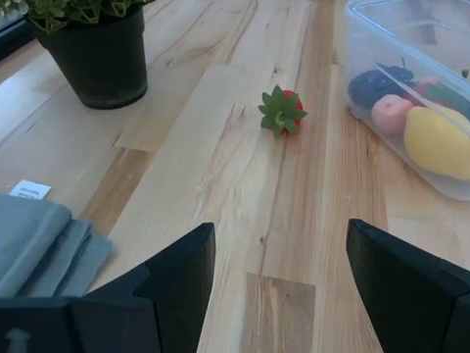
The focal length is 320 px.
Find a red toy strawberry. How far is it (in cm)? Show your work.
Location: (282, 108)
Opposite edges: (271, 129), (291, 91)
Apparent size = sqrt((291 - 271)**2 + (129 - 91)**2) = 43 px
Physical size ~ 3.4 cm
Distance from the camera = focal length * physical size / apparent size = 320 * 3.4 / 43 = 25.3 cm
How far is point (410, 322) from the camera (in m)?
0.070
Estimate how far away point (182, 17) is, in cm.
43.7
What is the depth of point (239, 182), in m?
0.232
